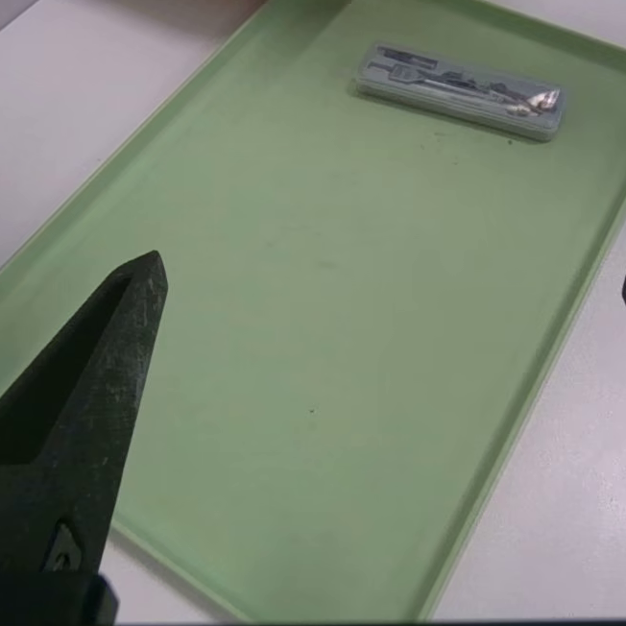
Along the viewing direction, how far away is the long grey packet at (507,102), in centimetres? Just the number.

36.4

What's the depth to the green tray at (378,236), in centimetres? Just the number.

33.7

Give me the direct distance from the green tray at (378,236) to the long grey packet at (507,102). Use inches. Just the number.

4.6

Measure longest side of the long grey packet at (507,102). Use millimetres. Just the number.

124

